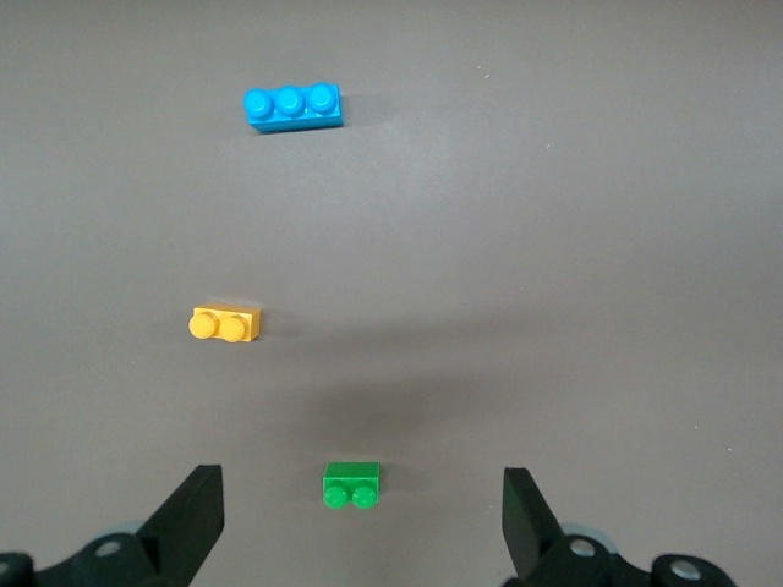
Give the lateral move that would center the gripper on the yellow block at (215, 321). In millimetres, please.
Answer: 178 left
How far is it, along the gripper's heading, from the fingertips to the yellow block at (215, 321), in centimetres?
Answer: 33
